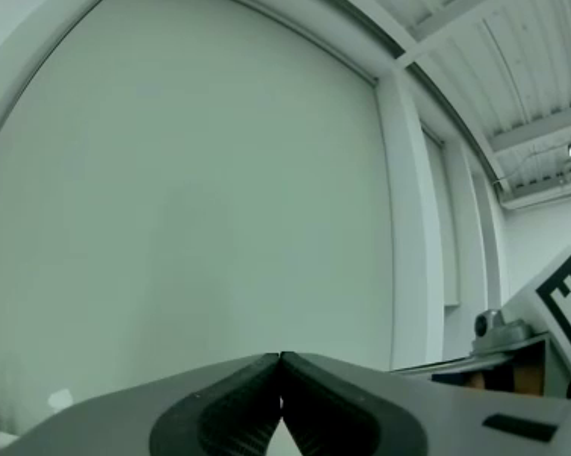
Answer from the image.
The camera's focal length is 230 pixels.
Along the viewing direction, how far away is the surface at (477, 244)?
Options: 288.9 cm | 143.7 cm
143.7 cm
How far does the surface at (235, 352) lie from the point of view of this shot?
Options: 53.0 cm | 11.3 cm | 24.5 cm
53.0 cm
Tell me the distance from the viewpoint to the surface at (153, 168).
Options: 13.5 cm | 26.9 cm | 106.2 cm | 53.4 cm
53.4 cm
Is it the surface at (243, 173) or the surface at (438, 124) that's farther from the camera?
Options: the surface at (243, 173) | the surface at (438, 124)
the surface at (438, 124)
What's the camera depth reading for the surface at (164, 302)?
Options: 10.3 cm | 17.1 cm | 47.3 cm | 28.5 cm
47.3 cm
Looking at this photo, what's the depth of the surface at (140, 320)?
Options: 20.1 cm | 9.3 cm | 43.4 cm | 93.8 cm
43.4 cm
